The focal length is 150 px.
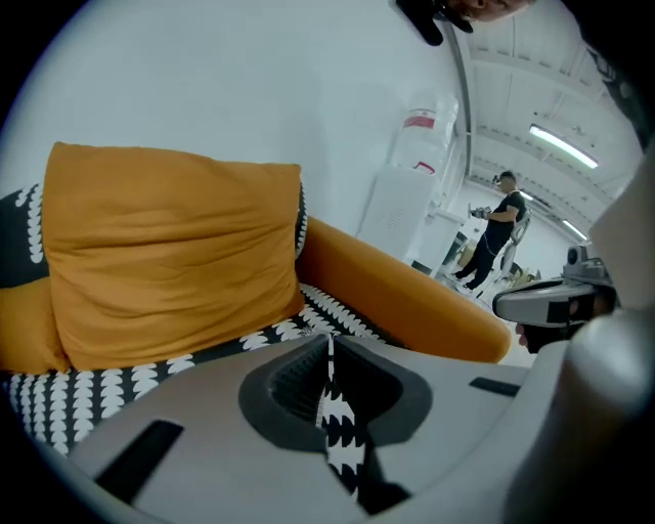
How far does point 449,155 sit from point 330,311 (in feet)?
13.51

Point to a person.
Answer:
(495, 230)

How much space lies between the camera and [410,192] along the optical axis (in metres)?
0.66

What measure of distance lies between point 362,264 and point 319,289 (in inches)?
6.56

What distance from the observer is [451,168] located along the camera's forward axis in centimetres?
280.7

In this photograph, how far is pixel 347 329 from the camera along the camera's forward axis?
1.103ft

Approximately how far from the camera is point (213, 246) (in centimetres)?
22.7

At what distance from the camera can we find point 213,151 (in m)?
0.31

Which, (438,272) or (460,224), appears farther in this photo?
(438,272)

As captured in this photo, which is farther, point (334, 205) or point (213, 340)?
point (334, 205)

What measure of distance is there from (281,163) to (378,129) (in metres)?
0.58

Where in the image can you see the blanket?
(336, 410)

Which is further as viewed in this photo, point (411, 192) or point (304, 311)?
point (411, 192)

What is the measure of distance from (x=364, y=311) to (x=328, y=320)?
101 millimetres

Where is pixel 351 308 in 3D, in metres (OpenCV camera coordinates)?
(0.052, 0.127, 0.402)

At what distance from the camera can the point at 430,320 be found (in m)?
0.28

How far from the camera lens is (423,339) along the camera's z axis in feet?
0.96

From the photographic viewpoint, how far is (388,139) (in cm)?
73.2

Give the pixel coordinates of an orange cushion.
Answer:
[163,255]

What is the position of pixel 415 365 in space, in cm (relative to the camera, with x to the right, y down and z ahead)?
(4.0, 5.1, 6.1)
